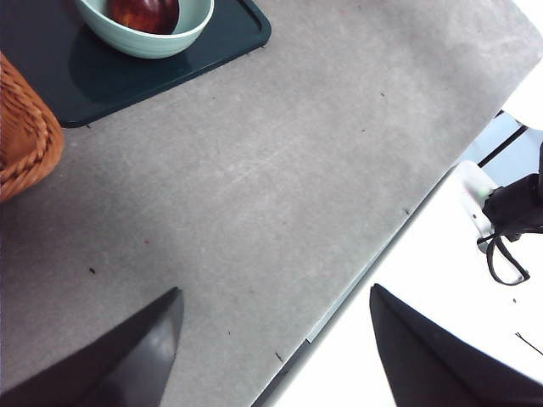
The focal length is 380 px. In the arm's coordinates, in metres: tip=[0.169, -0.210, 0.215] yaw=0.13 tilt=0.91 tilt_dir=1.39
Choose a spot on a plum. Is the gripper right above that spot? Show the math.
Plum: at (145, 13)
Where the gripper would land: (183, 363)
Offset right in the image ≈ -0.072 m
Offset up in the image ≈ 0.268 m
Image right, in the arm's axes = (cos(yaw), sin(yaw)) = (cos(0.13), sin(0.13)) = (0.992, 0.130)
Image up, in the arm's axes = (-sin(yaw), cos(yaw)) = (-0.130, 0.992)
Move = offset right × image right + offset up × image up = -0.072 × (0.992, 0.130) + 0.268 × (-0.130, 0.992) = (-0.106, 0.256) m
Goal = tip + move = (0.169, -0.210) + (-0.106, 0.256) = (0.063, 0.046) m
Distance to move = √((-0.106)² + 0.256²) = 0.277 m
Lined up (within 0.02 m)? 0.277 ≥ 0.02, so no
